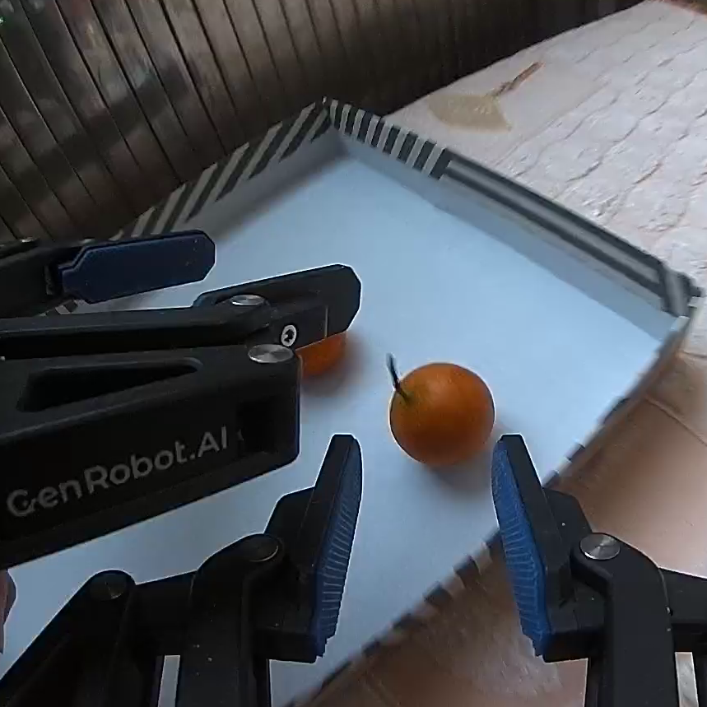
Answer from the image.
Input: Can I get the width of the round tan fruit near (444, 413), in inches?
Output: My estimate is 1.2 in.
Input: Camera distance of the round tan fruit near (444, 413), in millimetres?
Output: 142 mm from the camera.
